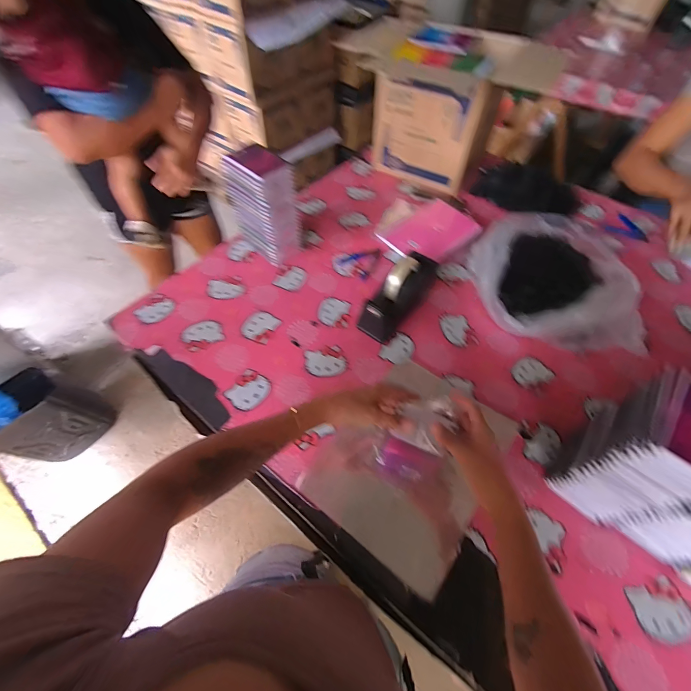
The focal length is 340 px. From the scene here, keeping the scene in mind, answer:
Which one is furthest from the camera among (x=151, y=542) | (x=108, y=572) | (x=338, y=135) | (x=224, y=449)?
(x=338, y=135)

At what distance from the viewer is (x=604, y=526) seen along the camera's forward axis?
53.2cm

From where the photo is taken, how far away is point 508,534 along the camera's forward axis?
0.392 m

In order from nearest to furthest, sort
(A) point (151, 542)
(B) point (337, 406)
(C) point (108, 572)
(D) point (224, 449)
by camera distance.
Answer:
1. (C) point (108, 572)
2. (A) point (151, 542)
3. (D) point (224, 449)
4. (B) point (337, 406)

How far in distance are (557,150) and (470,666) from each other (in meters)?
2.306

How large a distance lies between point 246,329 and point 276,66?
1859mm

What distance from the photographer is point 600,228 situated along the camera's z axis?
0.998 metres

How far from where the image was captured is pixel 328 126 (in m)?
2.345

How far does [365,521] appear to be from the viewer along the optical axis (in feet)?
1.884

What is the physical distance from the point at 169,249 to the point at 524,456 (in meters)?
1.340

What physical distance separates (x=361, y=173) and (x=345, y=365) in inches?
28.41

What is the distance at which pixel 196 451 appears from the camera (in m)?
0.392

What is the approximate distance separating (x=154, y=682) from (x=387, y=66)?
1156 mm

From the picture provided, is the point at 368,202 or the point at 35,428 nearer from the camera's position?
the point at 368,202

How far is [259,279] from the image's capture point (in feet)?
2.671

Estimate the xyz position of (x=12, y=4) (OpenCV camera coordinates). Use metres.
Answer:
(-0.674, -0.692, 0.681)

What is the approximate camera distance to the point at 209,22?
1711 mm

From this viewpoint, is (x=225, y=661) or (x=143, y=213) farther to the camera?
(x=143, y=213)

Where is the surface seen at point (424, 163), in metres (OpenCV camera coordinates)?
(0.239, -0.551, 1.015)

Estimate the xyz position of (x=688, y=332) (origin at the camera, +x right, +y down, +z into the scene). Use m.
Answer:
(0.763, -0.030, 0.748)

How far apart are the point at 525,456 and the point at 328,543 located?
37.1 centimetres

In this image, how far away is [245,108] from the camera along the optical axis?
1.878 m

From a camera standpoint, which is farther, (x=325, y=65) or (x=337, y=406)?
(x=325, y=65)
